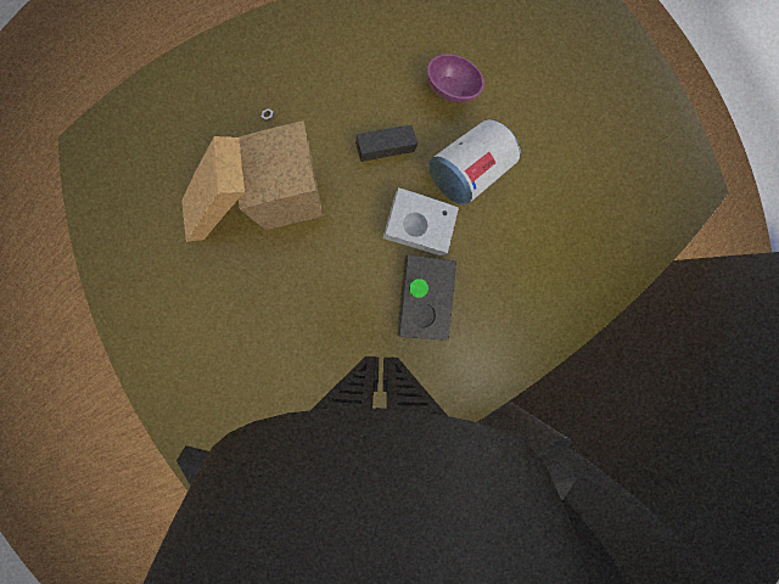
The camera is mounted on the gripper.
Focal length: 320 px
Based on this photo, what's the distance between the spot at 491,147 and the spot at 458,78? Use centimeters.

17.3

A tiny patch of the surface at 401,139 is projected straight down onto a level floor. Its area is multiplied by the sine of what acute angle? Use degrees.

89

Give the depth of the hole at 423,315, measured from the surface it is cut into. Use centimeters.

0.7

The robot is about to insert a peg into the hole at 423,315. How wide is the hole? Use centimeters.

3.0

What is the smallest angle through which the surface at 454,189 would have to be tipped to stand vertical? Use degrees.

0

